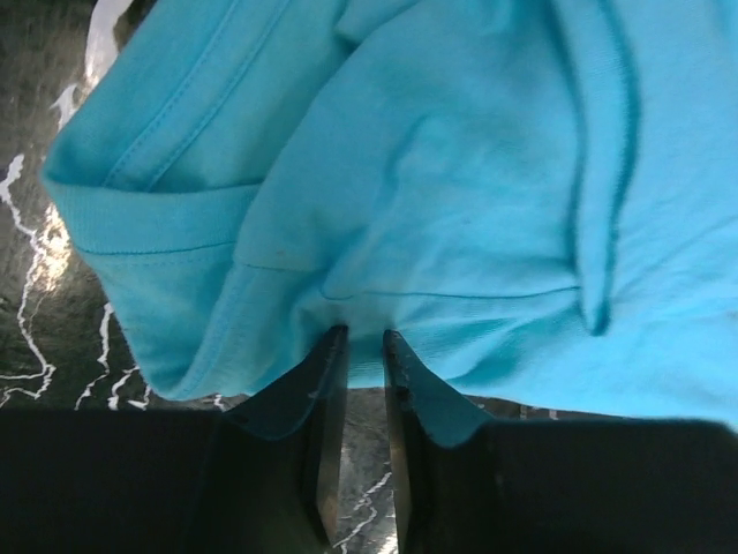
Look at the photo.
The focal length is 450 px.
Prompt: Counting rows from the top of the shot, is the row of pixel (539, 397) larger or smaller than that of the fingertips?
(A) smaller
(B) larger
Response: (B)

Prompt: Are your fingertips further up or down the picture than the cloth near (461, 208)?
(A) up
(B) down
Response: (B)

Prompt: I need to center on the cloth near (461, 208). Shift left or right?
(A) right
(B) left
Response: (A)

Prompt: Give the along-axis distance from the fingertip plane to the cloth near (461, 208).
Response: 2.1 cm.

